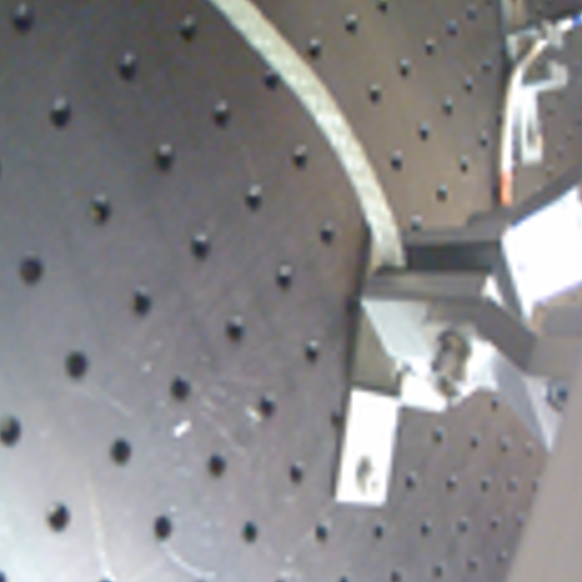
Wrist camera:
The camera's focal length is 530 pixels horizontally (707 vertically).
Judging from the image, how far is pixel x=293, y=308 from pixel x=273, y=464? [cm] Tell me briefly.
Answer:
Between pixel x=293, y=308 and pixel x=273, y=464, the distance is 4.2 cm.
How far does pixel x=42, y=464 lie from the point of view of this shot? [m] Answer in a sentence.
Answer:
The estimated depth of pixel x=42, y=464 from the camera is 0.133 m.
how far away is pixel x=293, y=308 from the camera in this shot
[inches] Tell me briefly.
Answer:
Along the camera's viewing axis, pixel x=293, y=308 is 7.4 in out.
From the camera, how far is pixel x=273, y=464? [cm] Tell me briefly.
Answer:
The camera is separated from pixel x=273, y=464 by 18.2 cm.
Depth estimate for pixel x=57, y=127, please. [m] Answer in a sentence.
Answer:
Seen from the camera, pixel x=57, y=127 lies at a depth of 0.137 m.
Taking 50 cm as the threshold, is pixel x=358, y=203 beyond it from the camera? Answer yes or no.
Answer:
no
